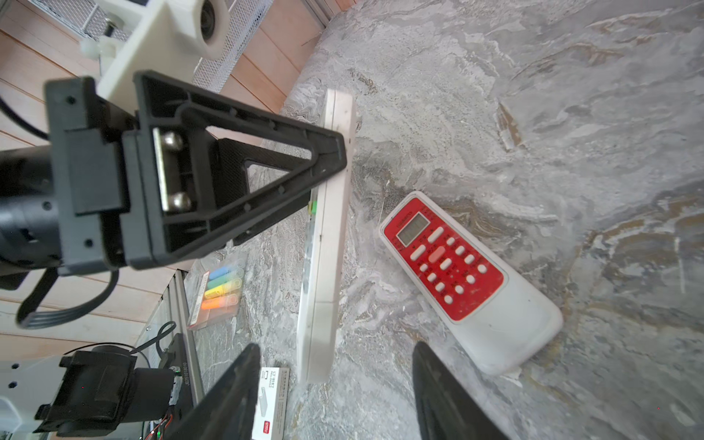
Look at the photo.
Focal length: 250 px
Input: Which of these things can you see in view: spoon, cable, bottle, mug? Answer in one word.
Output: Cable
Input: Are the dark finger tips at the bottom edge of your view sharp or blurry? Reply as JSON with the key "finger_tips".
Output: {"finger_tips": "blurry"}
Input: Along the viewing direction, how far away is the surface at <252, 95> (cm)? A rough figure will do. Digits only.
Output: 63
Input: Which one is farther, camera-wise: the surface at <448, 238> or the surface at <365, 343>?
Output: surface at <365, 343>
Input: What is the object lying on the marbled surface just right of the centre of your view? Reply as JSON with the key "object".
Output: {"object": "remote control"}
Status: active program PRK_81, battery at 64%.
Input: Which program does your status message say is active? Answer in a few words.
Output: Program PRK_81
